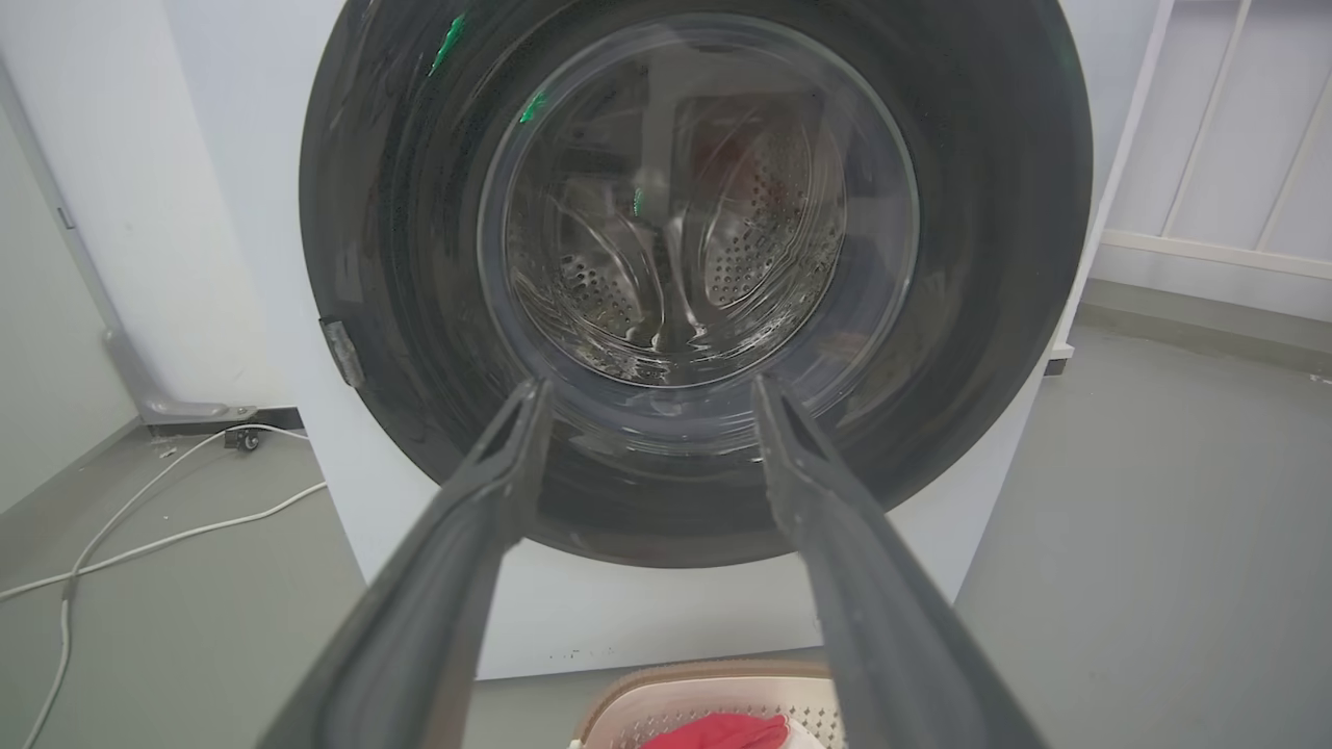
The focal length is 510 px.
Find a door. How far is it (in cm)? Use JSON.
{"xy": [417, 260], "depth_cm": 32.3}
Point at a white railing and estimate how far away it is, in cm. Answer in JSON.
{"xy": [1203, 250], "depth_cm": 129.4}
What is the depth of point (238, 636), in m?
0.630
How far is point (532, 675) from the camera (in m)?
0.574
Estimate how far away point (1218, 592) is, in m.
0.640
